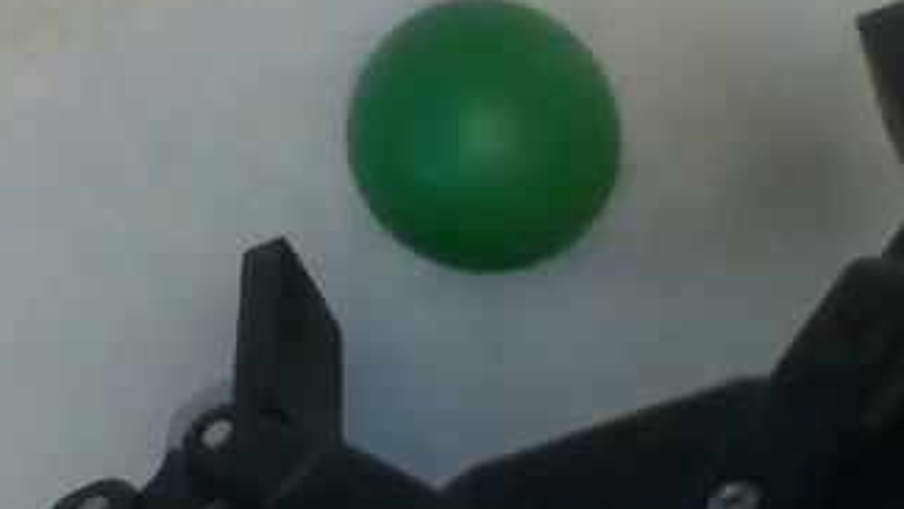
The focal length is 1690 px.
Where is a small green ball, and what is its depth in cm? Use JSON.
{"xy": [485, 129], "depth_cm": 25.0}
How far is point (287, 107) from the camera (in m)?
0.294
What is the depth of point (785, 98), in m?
0.281
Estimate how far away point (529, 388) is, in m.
0.313
